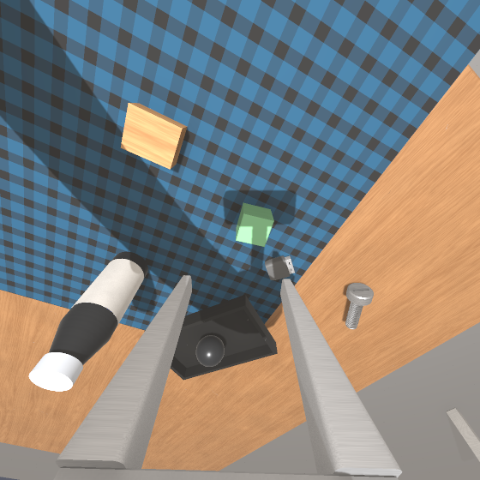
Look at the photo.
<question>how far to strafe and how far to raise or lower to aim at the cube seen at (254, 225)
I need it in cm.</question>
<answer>1.6 right, 1.2 up</answer>
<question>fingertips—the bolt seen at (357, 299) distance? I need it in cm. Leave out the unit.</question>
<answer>19.6</answer>
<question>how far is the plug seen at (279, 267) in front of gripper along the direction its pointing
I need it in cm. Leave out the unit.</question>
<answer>10.0</answer>
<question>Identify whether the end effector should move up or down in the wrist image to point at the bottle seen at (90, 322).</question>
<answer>down</answer>
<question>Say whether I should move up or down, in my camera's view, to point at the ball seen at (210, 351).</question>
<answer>down</answer>
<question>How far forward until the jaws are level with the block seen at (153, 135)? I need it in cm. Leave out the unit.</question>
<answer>8.3</answer>
